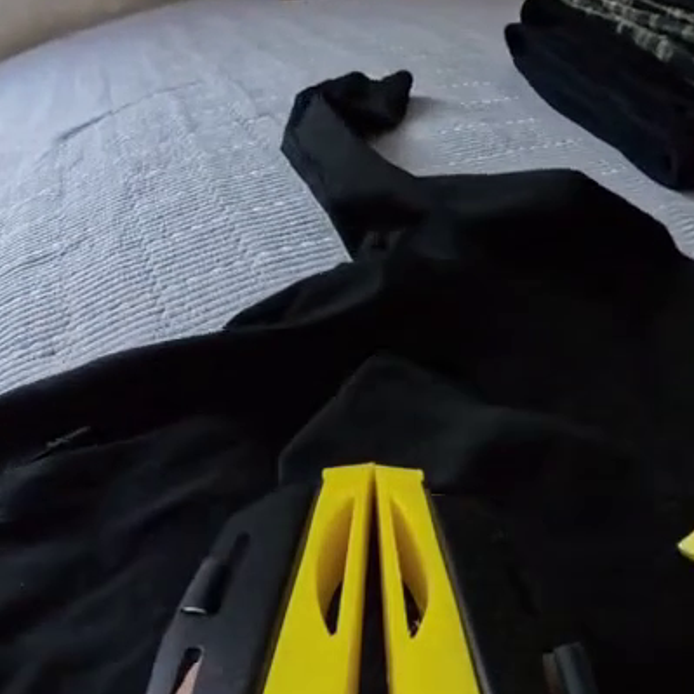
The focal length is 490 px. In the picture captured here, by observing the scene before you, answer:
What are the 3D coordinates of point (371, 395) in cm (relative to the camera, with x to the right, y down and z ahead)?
(1.3, 2.6, 26.2)

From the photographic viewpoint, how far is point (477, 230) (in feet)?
1.119

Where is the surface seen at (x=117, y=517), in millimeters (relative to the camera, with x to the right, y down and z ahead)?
(-124, 85, 234)

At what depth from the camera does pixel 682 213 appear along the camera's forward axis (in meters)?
0.488

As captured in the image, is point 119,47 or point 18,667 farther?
point 119,47

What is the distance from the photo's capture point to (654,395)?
10.63 inches

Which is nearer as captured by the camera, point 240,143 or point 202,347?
point 202,347

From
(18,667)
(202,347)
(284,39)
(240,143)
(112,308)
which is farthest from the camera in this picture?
(284,39)

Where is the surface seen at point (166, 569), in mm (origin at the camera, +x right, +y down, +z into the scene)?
(-91, 105, 214)

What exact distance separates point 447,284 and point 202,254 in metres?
0.231

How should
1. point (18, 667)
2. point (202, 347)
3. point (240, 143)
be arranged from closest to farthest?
point (18, 667), point (202, 347), point (240, 143)

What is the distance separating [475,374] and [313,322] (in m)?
0.102

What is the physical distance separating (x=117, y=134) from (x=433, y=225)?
1.849 feet

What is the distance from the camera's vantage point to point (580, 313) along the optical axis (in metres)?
0.314

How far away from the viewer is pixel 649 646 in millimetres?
163

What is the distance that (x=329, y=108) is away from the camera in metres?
0.443

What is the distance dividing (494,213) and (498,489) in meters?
0.208

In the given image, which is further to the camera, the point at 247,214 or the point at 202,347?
the point at 247,214

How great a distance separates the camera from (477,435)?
23.5 centimetres

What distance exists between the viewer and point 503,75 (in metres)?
0.787

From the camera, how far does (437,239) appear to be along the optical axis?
13.49 inches

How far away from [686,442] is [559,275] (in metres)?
0.148

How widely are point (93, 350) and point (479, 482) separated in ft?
1.000
